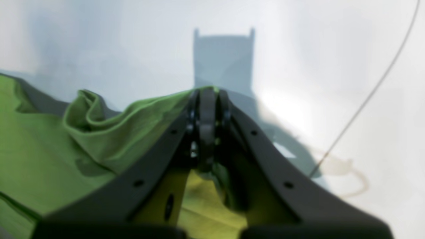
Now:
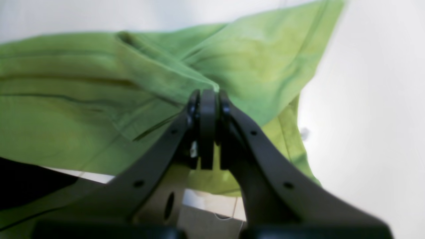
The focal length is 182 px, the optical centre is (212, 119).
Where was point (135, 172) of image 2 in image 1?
on the gripper
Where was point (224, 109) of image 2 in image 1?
on the gripper
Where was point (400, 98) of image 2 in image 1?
out of view
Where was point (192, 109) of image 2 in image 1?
on the gripper
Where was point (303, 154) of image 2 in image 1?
out of view
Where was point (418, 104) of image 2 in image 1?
out of view
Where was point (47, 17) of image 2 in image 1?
out of view
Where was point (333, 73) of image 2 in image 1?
out of view
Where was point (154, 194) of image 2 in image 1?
on the gripper
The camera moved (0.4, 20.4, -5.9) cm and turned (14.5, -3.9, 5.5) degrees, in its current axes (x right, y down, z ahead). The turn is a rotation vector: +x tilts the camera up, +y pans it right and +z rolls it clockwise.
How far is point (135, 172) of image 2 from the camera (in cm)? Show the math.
In image 1: it moves with the camera, so can't triangulate
Estimated depth ≈ 6.2 cm
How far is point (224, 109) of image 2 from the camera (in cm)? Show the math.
In image 1: it moves with the camera, so can't triangulate
Estimated depth ≈ 9.5 cm
